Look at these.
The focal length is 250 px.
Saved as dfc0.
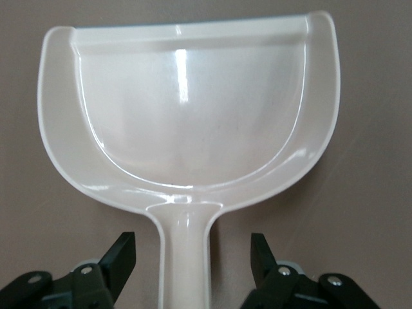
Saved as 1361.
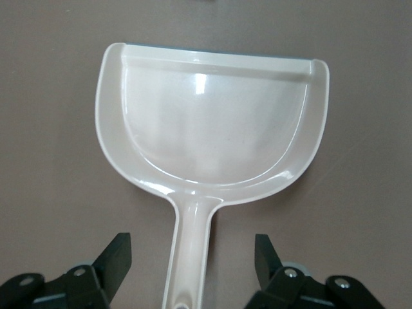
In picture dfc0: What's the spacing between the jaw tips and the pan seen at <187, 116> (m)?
0.11
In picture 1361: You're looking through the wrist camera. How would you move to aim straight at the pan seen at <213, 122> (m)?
right by 0.02; up by 0.09
